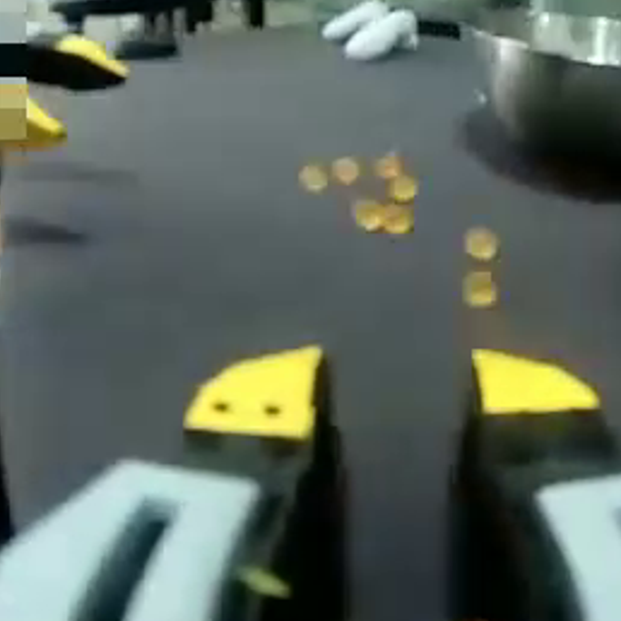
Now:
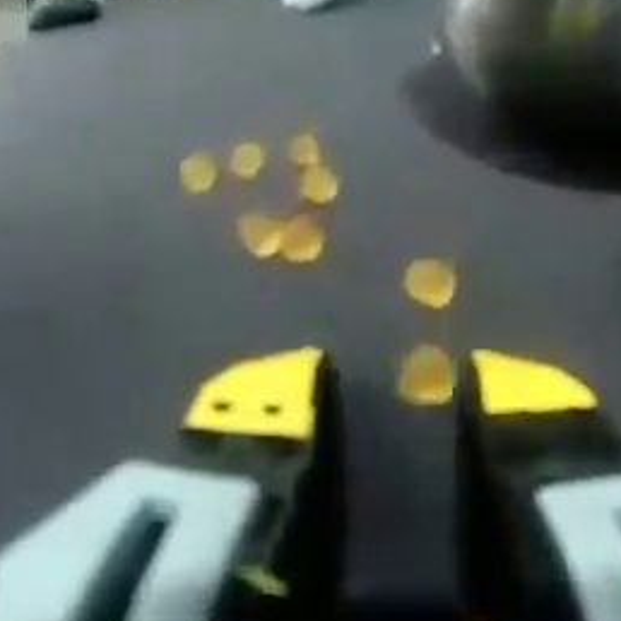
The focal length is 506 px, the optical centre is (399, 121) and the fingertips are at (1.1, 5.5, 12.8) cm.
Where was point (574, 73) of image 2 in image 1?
[582, 123]
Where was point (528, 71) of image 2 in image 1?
[549, 120]
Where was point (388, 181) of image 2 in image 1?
[444, 198]
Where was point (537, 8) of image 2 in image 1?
[554, 77]
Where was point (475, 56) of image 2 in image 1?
[511, 109]
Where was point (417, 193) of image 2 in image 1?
[472, 201]
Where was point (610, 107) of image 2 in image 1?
[612, 148]
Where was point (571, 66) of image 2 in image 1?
[580, 118]
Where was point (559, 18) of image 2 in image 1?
[569, 85]
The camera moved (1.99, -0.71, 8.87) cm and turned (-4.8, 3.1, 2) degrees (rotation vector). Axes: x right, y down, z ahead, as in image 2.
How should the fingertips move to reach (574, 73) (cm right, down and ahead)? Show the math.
In image 1: (582, 123)
Lens distortion: too large to triangulate
Estimated depth: about 19.1 cm
Right of the camera: about 6.9 cm
Down from the camera: about -1.9 cm
From the fingertips = (right, down, depth) - fingertips = (6.9, -1.9, 19.1) - (1.1, 5.5, 12.8) = (5.8, -7.4, 6.3) cm
Would the fingertips close on that exact spot? no
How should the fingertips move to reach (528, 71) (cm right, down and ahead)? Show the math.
In image 1: (549, 120)
Lens distortion: small
Corrected for the turn = (549, 120) rotated by (4.8, -3.1, -2) degrees = (519, 73)
Disparity in x = 519 - 528 = -9 px, too small to triangulate
Estimated depth: about 20.3 cm
Right of the camera: about 5.3 cm
Down from the camera: about -2.1 cm
From the fingertips = (right, down, depth) - fingertips = (5.3, -2.1, 20.3) - (1.1, 5.5, 12.8) = (4.2, -7.6, 7.5) cm
Would the fingertips close on that exact spot? no
